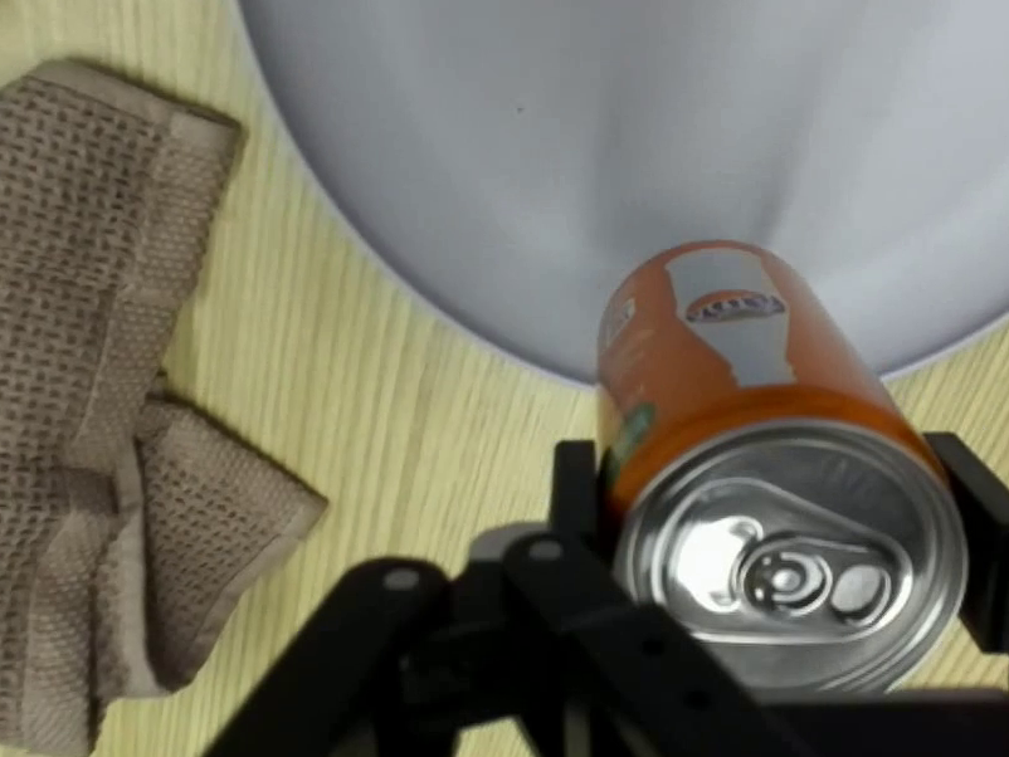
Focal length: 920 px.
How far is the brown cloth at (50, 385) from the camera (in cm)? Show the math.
Actual span ~ 20.5 cm
Edges: (50, 62), (50, 755)
Span in the image = 755 - 62 = 693 px
Distance = focal length * actual span / span in the image = 920 * 20.5 / 693 = 27.2 cm
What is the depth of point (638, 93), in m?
0.26
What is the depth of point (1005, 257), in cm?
27.5
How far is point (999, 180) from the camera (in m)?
0.27
